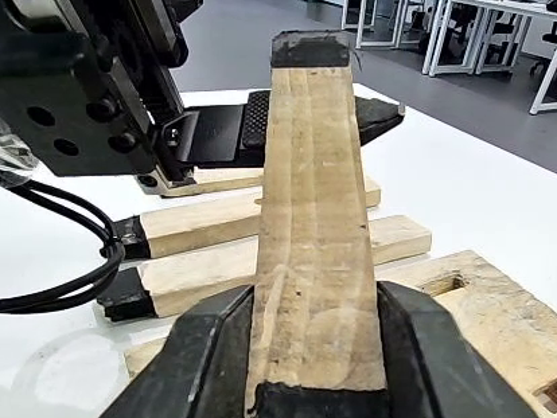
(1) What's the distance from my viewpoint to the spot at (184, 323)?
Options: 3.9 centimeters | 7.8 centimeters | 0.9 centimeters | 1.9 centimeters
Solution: 7.8 centimeters
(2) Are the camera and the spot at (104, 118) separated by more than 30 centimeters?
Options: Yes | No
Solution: No
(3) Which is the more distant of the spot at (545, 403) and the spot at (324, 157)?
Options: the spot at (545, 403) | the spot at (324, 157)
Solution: the spot at (545, 403)
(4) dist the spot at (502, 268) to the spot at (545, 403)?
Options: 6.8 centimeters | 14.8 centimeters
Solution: 14.8 centimeters
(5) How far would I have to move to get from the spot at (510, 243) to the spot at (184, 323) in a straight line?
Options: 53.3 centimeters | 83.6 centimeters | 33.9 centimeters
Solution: 33.9 centimeters
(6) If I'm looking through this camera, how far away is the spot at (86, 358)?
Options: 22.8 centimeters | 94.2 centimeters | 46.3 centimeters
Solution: 22.8 centimeters
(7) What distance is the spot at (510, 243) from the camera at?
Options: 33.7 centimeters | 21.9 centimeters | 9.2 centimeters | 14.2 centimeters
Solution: 33.7 centimeters
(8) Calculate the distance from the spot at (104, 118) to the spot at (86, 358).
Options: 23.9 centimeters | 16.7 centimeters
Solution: 16.7 centimeters
